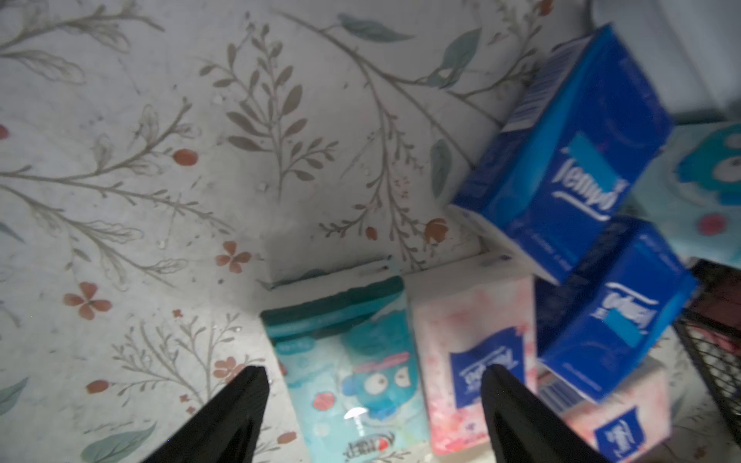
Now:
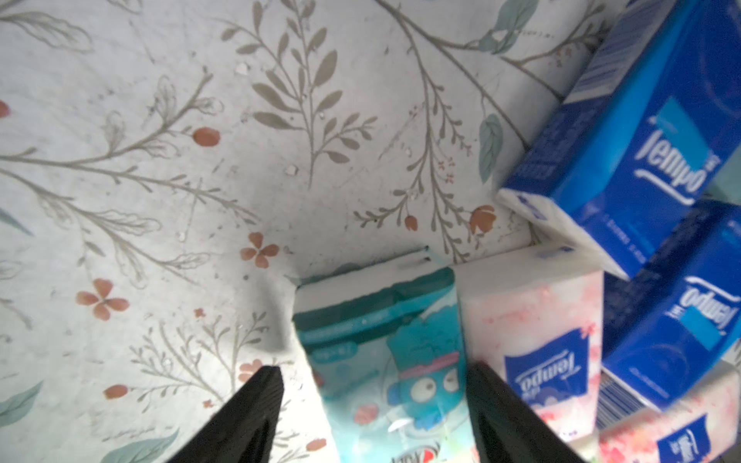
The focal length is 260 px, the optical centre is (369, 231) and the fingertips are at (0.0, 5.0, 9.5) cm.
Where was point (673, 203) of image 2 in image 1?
[589, 219]
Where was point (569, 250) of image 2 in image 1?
[507, 259]
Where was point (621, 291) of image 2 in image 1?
[557, 295]
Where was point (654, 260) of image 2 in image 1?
[585, 267]
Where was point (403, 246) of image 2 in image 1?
[364, 254]
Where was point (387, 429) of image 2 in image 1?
[343, 416]
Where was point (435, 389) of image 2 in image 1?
[386, 384]
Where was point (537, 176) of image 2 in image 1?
[475, 195]
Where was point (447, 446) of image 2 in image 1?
[401, 436]
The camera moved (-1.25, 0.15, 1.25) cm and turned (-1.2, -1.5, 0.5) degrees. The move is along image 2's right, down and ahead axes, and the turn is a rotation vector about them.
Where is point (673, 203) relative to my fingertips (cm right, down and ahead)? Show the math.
Match in image 1: (589, 219)
Lens distortion: small
With the camera's turn undone = (589, 219) rotated by (1.2, 1.5, -0.5) degrees = (601, 211)
Disparity in x = 601 − 673 = -72 px
Pixels from centre = 601 − 369 = 232 px
Depth = (focal length × move right − pixels from centre × move ahead) ÷ disparity = (260 × (-1.25) − 232 × 1.25) ÷ (-72) = (-325 − 290) ÷ (-72) = -615 ÷ (-72) = 8.5 cm
Right of the camera = (x − centre x) × depth ÷ focal length = (673 − 369) × 8.5 ÷ 260 = 9.9 cm
Down from the camera = (y − centre y) × depth ÷ focal length = (203 − 231) × 8.5 ÷ 260 = -0.9 cm
From the fingertips = (right, down, depth) − fingertips = (9.9, -0.9, 8.5) − (0.0, 5.0, 9.5) = (9.9, -5.9, -1.0) cm
Would closing now pinch that exact spot? no
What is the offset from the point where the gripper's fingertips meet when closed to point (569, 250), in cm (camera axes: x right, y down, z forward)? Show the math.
Match in image 1: (507, 259)
Lens distortion: small
With the camera's turn undone = (507, 259) rotated by (1.2, 1.5, -0.5) degrees = (516, 253)
Disparity in x = 516 − 569 = -53 px
Pixels from centre = 516 − 369 = 147 px
Depth = (focal length × move right − pixels from centre × move ahead) ÷ disparity = (260 × (-1.25) − 147 × 1.25) ÷ (-53) = (-325 − 183.75) ÷ (-53) = -508.75 ÷ (-53) = 9.6 cm
Right of the camera = (x − centre x) × depth ÷ focal length = (569 − 369) × 9.6 ÷ 260 = 7.4 cm
Down from the camera = (y − centre y) × depth ÷ focal length = (250 − 231) × 9.6 ÷ 260 = 0.7 cm
From the fingertips = (right, down, depth) − fingertips = (7.4, 0.7, 9.6) − (0.0, 5.0, 9.5) = (7.4, -4.3, 0.1) cm
Would closing now pinch that exact spot? no
